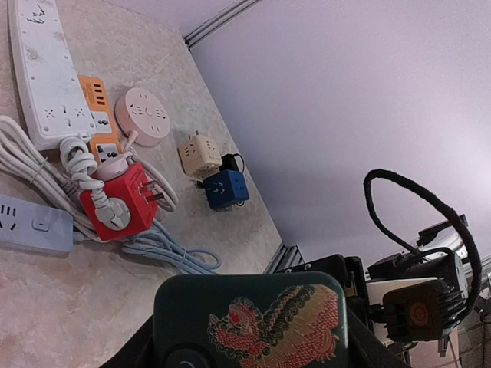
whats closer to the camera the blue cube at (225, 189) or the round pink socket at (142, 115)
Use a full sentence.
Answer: Comparing the blue cube at (225, 189) and the round pink socket at (142, 115), the smaller distance from the camera belongs to the round pink socket.
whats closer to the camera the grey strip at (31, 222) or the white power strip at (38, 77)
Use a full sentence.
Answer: Comparing the grey strip at (31, 222) and the white power strip at (38, 77), the smaller distance from the camera belongs to the grey strip.
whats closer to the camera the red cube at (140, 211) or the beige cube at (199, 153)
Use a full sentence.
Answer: Comparing the red cube at (140, 211) and the beige cube at (199, 153), the smaller distance from the camera belongs to the red cube.
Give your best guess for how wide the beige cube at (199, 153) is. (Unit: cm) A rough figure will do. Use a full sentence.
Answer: The beige cube at (199, 153) has a width of 8 cm.
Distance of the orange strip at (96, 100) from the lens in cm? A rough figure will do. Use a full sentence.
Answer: By my estimate, the orange strip at (96, 100) is 32 cm from the camera.
